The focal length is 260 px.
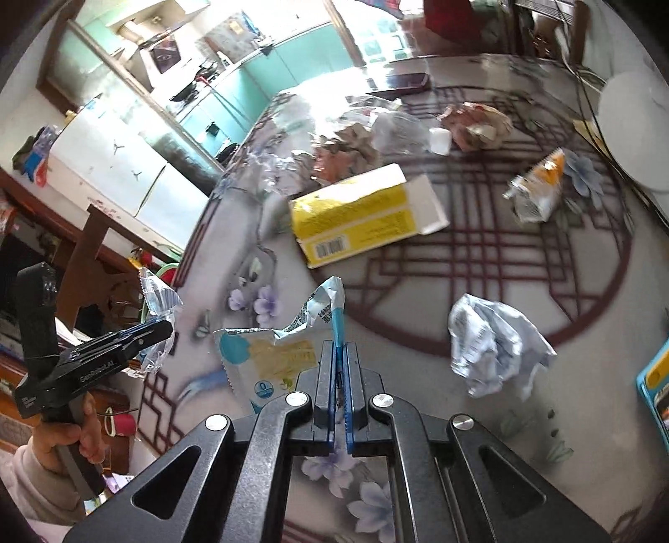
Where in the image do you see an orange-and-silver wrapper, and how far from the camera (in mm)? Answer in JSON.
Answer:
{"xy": [537, 188], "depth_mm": 162}

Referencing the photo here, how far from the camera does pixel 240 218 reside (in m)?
0.37

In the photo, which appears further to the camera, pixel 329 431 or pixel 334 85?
pixel 334 85

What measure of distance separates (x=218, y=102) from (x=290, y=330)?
2.49 metres

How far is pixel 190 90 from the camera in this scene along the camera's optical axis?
166.1 centimetres

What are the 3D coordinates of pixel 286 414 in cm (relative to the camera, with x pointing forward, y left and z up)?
(7.1, 1.5, -4.1)

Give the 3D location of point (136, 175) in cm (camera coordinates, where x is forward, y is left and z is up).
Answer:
(121.7, 130.9, 70.4)

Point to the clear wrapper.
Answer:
(157, 297)

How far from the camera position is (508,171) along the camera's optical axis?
0.22m

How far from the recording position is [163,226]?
147.9 cm

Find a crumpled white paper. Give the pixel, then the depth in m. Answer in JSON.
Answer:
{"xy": [498, 343], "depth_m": 0.131}

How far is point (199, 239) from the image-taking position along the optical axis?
40.3 centimetres

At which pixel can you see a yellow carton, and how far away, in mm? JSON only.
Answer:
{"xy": [360, 213], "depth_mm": 228}

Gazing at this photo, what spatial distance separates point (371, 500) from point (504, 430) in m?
0.12

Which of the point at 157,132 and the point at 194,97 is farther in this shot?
the point at 194,97

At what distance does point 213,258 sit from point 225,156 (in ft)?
6.23

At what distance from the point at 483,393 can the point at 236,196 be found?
43.6 centimetres

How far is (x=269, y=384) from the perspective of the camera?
0.14m

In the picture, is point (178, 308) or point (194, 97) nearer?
point (178, 308)

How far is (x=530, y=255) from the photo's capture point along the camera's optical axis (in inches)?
7.01

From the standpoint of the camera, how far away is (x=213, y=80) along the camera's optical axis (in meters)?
1.72
